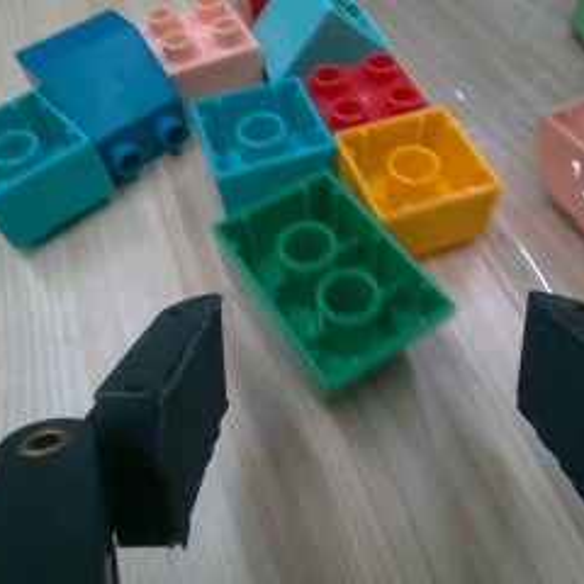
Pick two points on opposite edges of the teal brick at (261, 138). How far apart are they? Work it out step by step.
Physical size ≈ 3.1 cm
Opposite edges: (207, 159), (319, 118)
Size in the image = √((319 - 207)² + (159 - 118)²) = 119 px
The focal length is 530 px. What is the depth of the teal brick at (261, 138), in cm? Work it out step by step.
Distance from the camera = focal length · physical size / size in the image = 530 · 3.1 / 119 = 13.8 cm
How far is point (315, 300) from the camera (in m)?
0.116
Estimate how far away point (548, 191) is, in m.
0.154
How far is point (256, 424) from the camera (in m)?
0.119
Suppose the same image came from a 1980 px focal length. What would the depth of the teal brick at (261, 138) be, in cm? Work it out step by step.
Distance from the camera = focal length · physical size / size in the image = 1980 · 3.1 / 119 = 51.6 cm
